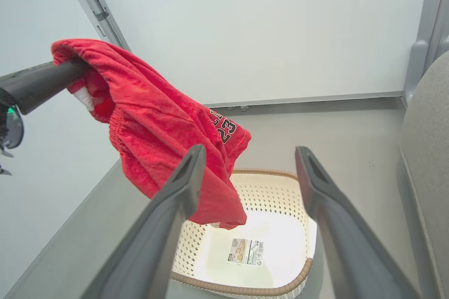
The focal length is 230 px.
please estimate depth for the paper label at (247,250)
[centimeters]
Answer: 51.2 cm.
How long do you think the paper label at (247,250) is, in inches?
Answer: 3.0 in.
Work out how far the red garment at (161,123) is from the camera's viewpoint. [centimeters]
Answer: 18.2 cm.
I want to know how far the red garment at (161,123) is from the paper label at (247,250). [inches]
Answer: 17.2 in.
